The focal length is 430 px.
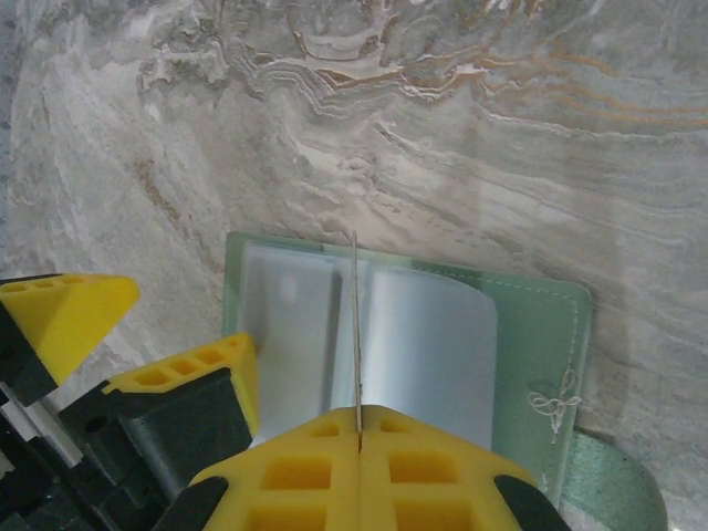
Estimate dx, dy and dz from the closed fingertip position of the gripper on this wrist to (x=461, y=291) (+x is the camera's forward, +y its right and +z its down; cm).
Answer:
(5.1, 3.5, -2.7)

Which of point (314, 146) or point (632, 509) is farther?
point (314, 146)

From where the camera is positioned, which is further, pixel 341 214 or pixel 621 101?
pixel 341 214

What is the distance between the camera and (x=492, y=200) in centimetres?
13.8

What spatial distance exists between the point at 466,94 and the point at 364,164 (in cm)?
4.6

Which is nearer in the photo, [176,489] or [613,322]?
[613,322]

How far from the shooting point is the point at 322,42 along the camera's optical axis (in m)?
0.184

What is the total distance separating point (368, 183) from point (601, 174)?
8.1cm

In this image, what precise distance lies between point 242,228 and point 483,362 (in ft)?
0.445

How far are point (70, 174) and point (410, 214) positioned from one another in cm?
34.0

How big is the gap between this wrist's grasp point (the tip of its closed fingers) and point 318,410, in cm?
9.7

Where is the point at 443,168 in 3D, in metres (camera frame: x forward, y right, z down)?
(0.149, 0.030, -0.034)

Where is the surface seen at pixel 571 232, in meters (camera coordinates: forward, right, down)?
(0.124, 0.062, -0.010)

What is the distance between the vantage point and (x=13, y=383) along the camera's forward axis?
202mm

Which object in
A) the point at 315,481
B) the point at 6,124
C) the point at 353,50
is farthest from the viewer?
the point at 6,124

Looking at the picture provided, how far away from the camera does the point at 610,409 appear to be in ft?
0.386

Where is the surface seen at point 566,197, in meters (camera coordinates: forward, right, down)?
(0.125, 0.061, -0.020)

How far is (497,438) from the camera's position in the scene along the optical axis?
137 mm

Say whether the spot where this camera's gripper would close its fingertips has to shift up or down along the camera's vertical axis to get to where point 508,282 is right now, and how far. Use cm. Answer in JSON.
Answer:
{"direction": "up", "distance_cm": 3.0}

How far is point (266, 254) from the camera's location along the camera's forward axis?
8.13 inches

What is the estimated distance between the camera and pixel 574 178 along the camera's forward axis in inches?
4.85

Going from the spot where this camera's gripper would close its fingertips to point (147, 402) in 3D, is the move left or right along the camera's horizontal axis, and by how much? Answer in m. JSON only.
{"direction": "left", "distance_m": 0.064}

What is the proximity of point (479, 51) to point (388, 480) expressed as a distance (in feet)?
0.437

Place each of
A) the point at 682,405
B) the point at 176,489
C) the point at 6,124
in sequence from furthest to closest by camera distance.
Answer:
the point at 6,124, the point at 176,489, the point at 682,405

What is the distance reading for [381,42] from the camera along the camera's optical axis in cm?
16.5

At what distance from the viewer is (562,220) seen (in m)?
0.125

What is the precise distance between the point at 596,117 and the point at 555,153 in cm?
1.4
